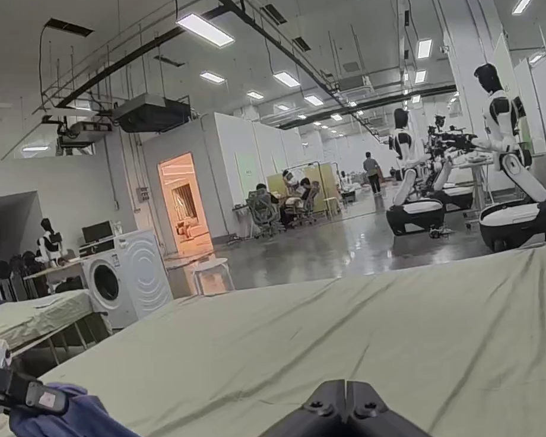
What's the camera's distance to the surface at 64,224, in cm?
Around 701.0 centimetres.
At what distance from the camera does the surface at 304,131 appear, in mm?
Roughly 8838 millimetres.
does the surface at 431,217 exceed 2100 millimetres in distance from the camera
Yes
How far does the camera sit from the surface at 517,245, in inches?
That's 85.1 inches.
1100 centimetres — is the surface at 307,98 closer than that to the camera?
Yes
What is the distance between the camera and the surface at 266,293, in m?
About 1.318 metres from the camera.
